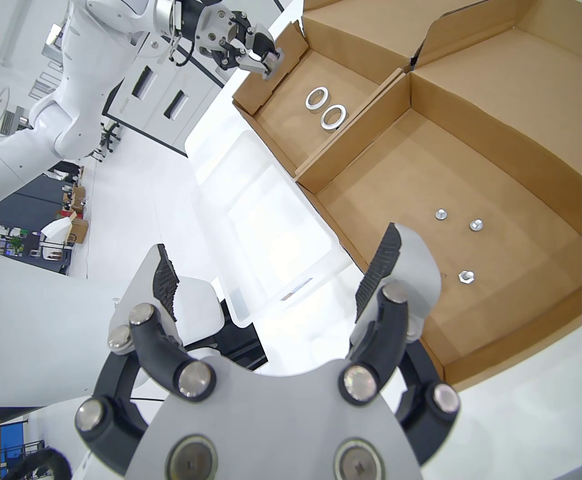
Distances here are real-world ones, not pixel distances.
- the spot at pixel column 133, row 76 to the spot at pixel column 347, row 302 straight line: 101cm.
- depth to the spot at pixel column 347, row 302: 33cm.
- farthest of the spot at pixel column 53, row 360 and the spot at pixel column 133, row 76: The spot at pixel column 133, row 76.
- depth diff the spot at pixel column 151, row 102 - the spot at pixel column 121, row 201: -230cm.
